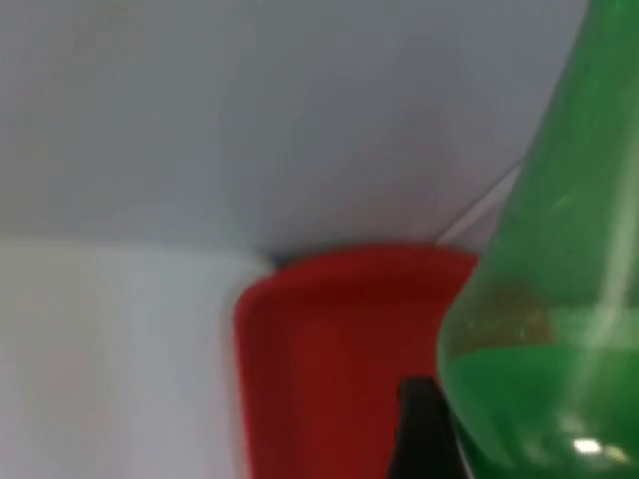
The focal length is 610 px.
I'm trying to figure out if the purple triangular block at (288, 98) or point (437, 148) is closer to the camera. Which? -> Can't see any purple triangular block
